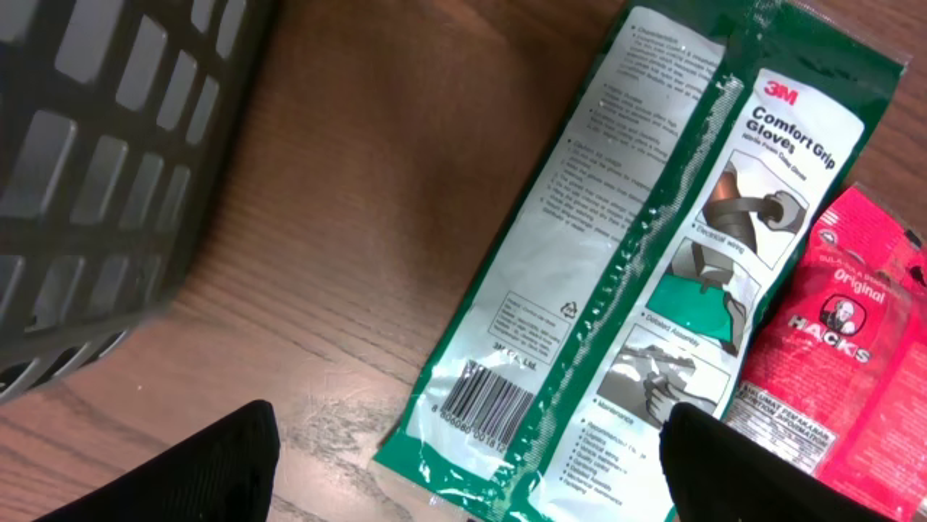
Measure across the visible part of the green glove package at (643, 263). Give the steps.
True size ~ 12.6 cm
Endpoints: (522, 197), (754, 324)
Size in pixels = sqrt((754 - 522)**2 + (324 - 197)**2) = 264 px
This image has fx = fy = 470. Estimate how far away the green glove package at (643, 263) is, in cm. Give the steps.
Depth = focal length * true size / size in pixels = 470 * 12.6 / 264 = 22.4 cm
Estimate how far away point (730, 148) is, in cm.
22.0
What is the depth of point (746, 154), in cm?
22.0
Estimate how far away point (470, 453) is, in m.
0.222
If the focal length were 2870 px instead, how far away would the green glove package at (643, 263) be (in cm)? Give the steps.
Depth = focal length * true size / size in pixels = 2870 * 12.6 / 264 = 137.0 cm
